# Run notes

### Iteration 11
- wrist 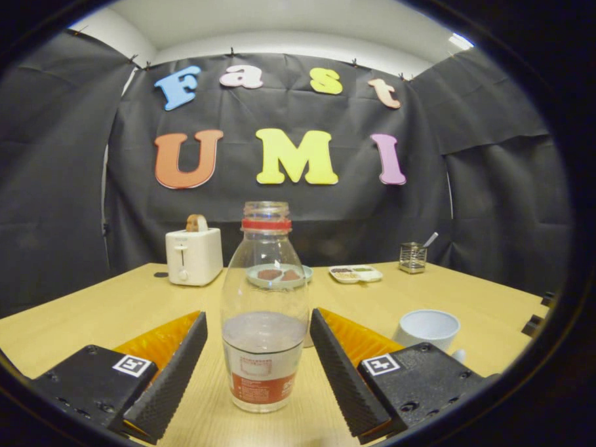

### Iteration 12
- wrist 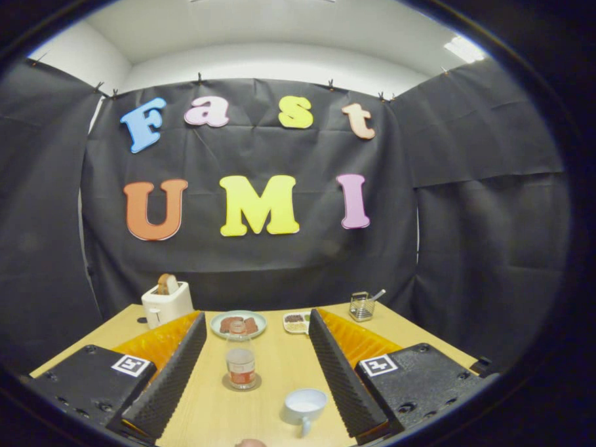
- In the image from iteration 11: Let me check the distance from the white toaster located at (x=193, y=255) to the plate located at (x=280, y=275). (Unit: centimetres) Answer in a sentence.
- The straight-line distance between the white toaster located at (x=193, y=255) and the plate located at (x=280, y=275) is 45.0 cm.
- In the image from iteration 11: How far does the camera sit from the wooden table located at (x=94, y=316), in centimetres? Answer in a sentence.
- Along the camera's viewing axis, the wooden table located at (x=94, y=316) is 22.8 cm out.
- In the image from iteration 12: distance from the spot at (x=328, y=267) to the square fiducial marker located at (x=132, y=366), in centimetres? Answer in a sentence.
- The distance separating the spot at (x=328, y=267) and the square fiducial marker located at (x=132, y=366) is roughly 98.4 cm.
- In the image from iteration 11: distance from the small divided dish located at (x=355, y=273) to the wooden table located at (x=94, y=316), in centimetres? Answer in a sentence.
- A string stretched from the small divided dish located at (x=355, y=273) to the wooden table located at (x=94, y=316) would measure 69.0 cm.
